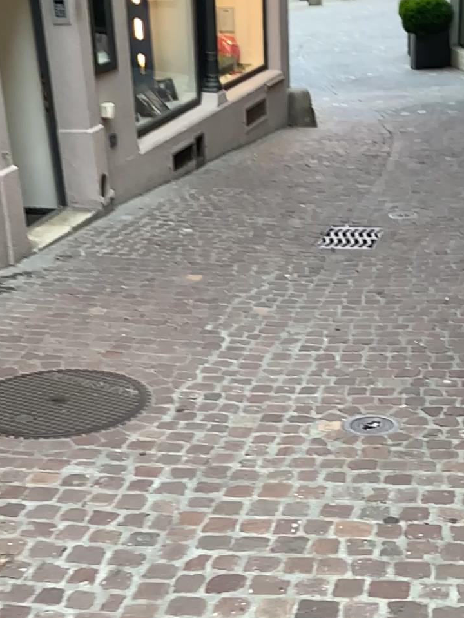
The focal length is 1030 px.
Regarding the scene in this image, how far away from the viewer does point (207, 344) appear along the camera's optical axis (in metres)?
4.84

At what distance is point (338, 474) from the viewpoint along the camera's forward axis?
3406mm

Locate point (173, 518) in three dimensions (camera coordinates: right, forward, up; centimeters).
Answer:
(-18, 318, -66)

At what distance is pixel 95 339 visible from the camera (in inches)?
193

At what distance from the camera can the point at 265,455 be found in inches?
142

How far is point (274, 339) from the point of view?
488cm

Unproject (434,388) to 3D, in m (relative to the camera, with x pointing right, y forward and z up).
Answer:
(0.82, 4.13, -0.32)

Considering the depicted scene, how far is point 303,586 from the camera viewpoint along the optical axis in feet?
8.99

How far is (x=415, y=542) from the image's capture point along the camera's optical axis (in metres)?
2.91

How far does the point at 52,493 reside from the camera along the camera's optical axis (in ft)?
11.0

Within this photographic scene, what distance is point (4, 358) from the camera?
4.69m
